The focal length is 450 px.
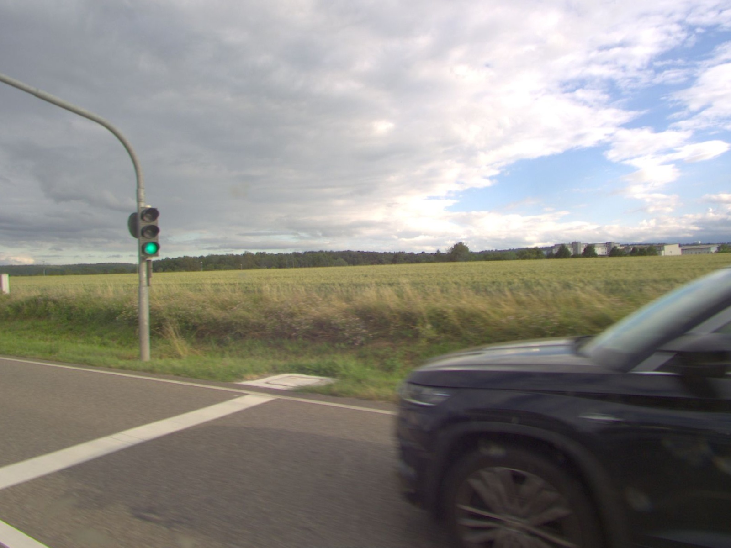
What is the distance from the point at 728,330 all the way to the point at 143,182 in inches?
440

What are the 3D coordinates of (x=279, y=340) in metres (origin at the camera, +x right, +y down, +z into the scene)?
(-2.34, 1.73, 11.94)

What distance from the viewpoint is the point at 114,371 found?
8430 mm

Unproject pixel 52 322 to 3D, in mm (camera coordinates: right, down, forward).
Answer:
(-13351, 1969, 18480)

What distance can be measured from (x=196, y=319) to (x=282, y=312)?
10.3 ft

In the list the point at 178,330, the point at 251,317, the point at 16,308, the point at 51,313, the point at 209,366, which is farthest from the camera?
the point at 16,308

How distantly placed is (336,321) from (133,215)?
5.44m

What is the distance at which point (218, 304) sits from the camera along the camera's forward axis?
47.7 feet

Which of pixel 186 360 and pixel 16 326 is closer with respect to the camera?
pixel 186 360

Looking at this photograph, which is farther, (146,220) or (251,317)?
(251,317)

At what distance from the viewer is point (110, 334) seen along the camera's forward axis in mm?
15421

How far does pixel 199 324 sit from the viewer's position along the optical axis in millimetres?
13657

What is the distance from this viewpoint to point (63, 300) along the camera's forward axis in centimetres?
1931

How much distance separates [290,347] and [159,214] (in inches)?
174

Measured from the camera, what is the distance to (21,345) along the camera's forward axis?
1299 centimetres

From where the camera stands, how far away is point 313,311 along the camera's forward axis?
12090 millimetres

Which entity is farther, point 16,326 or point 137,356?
point 16,326

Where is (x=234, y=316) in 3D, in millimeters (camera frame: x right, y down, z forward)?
(-3902, 1211, 13108)

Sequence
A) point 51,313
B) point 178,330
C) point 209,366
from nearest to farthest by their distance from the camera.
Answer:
point 209,366, point 178,330, point 51,313

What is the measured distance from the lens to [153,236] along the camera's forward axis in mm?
10354

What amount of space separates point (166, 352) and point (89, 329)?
7562 mm

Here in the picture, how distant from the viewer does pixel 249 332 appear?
1268cm

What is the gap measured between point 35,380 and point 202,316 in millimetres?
6159
